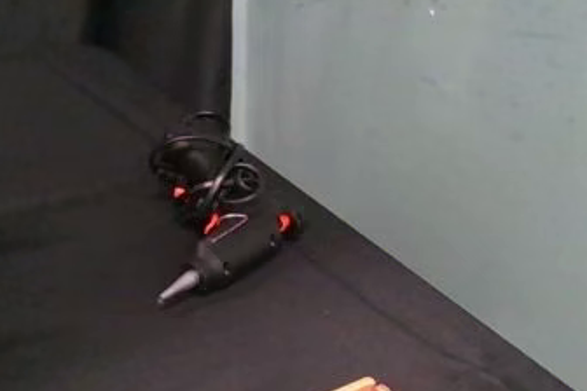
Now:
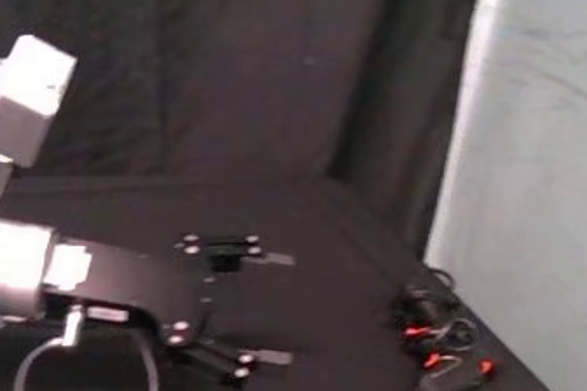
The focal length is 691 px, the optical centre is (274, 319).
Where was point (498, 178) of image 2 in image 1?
[293, 30]
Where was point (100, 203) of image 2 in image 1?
out of view
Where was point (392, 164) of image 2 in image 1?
[168, 29]
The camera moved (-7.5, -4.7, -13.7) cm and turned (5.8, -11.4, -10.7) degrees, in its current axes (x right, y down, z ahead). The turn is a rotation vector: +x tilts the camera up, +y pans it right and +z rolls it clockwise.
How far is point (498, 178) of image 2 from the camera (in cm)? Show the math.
Match in image 1: (293, 30)
Lens distortion: small
Without the rotation = (293, 30) rotated by (-5.8, 11.4, 10.7) degrees = (477, 122)
Shift in y = 122 − 178 = -56 px
Pixels from centre = 122 − 319 = -197 px
Depth = (focal length × move down − pixels from centre × move ahead) ÷ shift = (691 × (-4.7) − (-197) × (-13.7)) ÷ (-56) = (-3247.7 − 2698.9) ÷ (-56) = -5946.6 ÷ (-56) = 106.2 cm
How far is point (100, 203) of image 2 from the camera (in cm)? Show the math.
Match in image 1: out of view, so can't triangulate
Depth by eye ≈ 75.5 cm
